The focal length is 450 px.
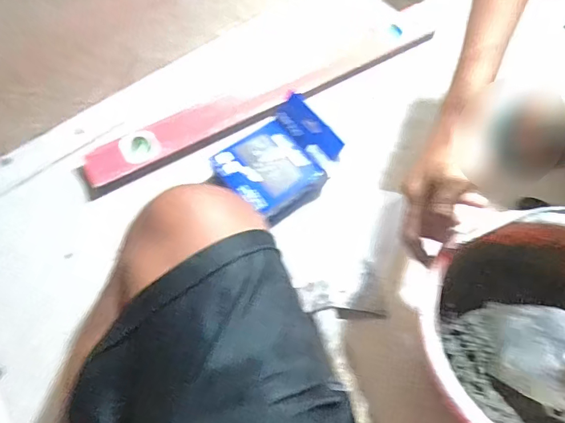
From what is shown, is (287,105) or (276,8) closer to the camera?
(287,105)

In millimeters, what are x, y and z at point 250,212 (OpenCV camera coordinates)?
(-31, 1, 434)

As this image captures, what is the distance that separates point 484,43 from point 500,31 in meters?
0.017

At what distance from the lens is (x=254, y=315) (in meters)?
0.378

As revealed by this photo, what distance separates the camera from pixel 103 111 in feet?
2.223

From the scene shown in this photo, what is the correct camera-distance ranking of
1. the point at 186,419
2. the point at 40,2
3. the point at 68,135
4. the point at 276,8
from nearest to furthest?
the point at 186,419 < the point at 40,2 < the point at 68,135 < the point at 276,8

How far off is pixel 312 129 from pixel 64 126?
36.1 centimetres

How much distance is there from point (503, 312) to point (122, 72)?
24.12 inches

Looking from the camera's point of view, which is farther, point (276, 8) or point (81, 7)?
point (276, 8)

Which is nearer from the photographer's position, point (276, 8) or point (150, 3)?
point (150, 3)

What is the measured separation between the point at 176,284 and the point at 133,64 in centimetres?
44.0

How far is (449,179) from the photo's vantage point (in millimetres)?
389

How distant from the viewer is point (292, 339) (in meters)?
0.385

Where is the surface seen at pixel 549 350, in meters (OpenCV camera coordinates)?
(0.263, 0.137, 0.443)

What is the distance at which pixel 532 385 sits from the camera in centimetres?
45.5

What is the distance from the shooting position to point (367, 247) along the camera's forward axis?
0.603 m

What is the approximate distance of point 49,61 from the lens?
0.626 meters

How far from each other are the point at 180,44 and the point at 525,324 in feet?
1.998

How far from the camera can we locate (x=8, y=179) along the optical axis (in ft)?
2.012

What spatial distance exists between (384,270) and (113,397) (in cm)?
34.9

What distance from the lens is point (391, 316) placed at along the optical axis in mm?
558

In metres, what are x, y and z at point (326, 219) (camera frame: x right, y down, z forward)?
(0.061, 0.011, 0.625)

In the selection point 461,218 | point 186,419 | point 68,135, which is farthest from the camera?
point 68,135
